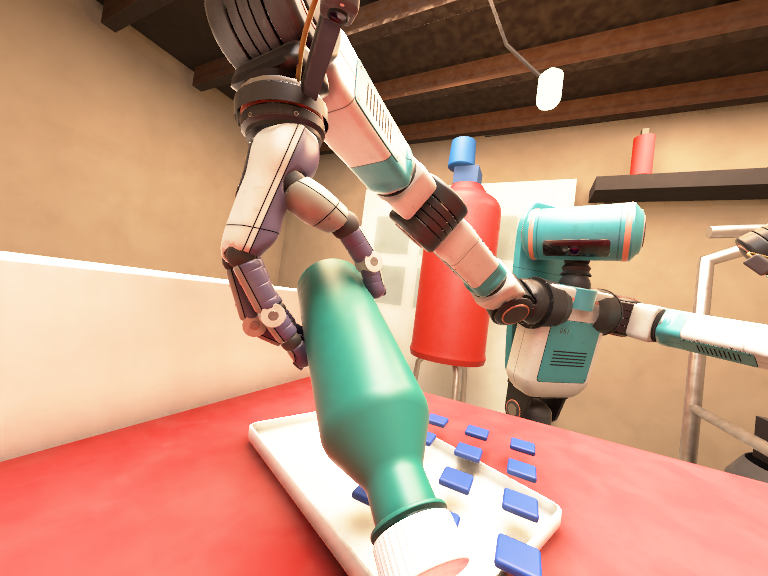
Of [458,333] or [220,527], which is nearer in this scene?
[220,527]

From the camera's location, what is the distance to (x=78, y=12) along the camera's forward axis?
1.95 m

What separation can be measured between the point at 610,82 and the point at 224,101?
3.26m

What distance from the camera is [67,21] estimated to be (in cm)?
191.2

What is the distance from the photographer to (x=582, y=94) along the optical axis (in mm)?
2302

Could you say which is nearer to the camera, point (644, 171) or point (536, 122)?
point (644, 171)

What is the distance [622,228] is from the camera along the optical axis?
63.4 centimetres

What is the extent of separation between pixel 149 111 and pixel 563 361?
3206mm

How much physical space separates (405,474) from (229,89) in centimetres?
359.7

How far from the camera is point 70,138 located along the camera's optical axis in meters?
1.98

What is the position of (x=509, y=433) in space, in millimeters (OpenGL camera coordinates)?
(154, -179, -368)

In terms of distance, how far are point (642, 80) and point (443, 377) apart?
2.65 metres

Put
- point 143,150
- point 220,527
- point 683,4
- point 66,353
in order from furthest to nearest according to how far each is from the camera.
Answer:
point 143,150, point 683,4, point 66,353, point 220,527

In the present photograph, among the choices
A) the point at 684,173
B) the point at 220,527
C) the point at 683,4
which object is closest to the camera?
the point at 220,527

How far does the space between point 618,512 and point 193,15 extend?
3.10m

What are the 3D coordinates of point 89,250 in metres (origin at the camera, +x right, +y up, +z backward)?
(-2.083, 0.265, -2.116)

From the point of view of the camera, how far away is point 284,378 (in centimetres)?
44.6

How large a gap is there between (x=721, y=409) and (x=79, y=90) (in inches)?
185.58

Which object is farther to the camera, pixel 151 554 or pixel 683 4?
pixel 683 4

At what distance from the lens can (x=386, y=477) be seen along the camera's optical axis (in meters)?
0.13

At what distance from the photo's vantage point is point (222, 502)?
0.641ft

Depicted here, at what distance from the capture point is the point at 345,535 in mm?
178

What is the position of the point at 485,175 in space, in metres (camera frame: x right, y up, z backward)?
(0.924, 1.024, -2.724)
